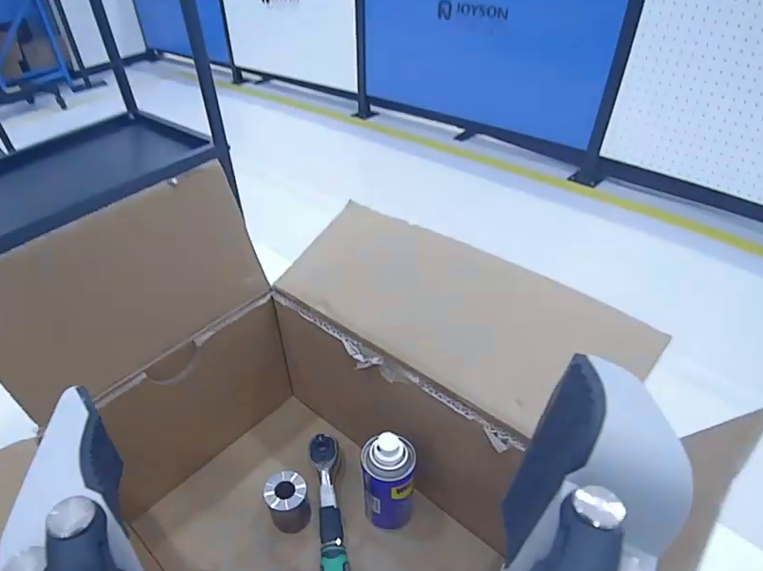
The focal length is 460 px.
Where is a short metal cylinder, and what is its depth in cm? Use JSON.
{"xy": [287, 503], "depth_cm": 39.1}
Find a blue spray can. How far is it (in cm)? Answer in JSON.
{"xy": [384, 483], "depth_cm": 35.2}
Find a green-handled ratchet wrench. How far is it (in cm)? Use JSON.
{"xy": [330, 541], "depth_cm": 39.4}
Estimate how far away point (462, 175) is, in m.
2.25
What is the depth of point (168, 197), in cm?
36.0
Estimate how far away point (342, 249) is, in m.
0.43
